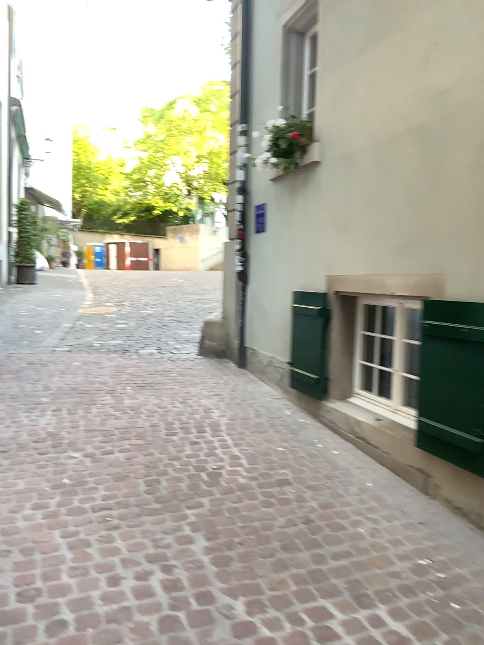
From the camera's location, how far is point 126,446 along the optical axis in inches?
140

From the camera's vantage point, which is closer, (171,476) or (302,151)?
(171,476)

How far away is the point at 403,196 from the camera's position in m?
3.29

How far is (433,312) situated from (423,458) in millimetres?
870

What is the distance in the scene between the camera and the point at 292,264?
4.87m

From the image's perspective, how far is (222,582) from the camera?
2156mm

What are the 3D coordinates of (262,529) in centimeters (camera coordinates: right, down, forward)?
(10, 102, 257)

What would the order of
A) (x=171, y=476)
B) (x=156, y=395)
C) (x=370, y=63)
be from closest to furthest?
(x=171, y=476) < (x=370, y=63) < (x=156, y=395)

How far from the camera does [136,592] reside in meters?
2.08

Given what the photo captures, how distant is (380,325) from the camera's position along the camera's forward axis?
407cm

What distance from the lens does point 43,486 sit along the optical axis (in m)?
2.95

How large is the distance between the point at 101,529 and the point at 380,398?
2276 mm

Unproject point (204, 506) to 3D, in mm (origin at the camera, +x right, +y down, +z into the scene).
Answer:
(-190, 985, 2775)

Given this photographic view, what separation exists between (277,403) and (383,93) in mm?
2579

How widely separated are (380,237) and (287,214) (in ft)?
5.10

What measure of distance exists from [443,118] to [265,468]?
2.25 metres

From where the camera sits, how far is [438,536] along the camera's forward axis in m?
2.56

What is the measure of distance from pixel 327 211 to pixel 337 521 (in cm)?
241

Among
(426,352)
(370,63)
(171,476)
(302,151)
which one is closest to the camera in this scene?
(426,352)

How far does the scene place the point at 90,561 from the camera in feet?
7.43

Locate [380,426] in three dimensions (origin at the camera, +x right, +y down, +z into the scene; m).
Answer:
(0.92, 0.73, 3.56)

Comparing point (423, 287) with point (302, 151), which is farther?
point (302, 151)

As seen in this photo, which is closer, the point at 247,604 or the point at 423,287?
the point at 247,604
